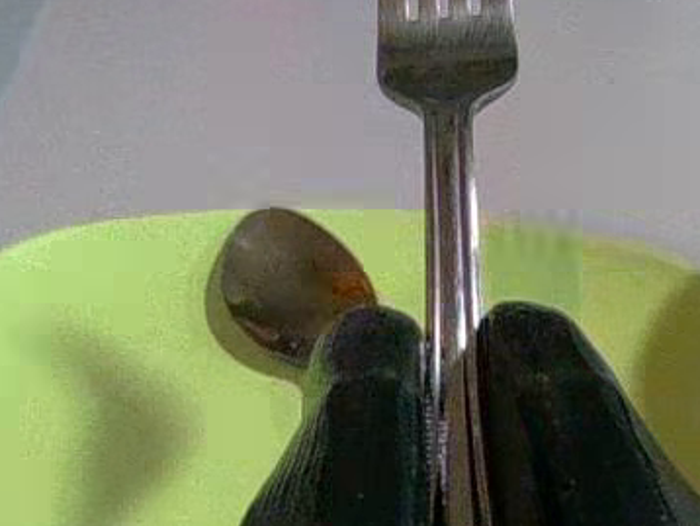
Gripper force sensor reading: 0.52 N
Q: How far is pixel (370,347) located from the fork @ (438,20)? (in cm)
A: 7.3 cm
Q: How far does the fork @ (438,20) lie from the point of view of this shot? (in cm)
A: 13.9 cm
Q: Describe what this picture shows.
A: Two dark gripper fingers hold a metal fork upright in the view, with a spoon lying nearby on a bright green surface and a plain grey area beyond it.
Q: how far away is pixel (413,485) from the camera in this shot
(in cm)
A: 6.5 cm
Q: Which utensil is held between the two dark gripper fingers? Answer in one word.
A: Fork
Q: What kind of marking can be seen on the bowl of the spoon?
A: A reddish-orange patch
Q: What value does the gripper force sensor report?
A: The gripper force sensor reports 0.52 N.
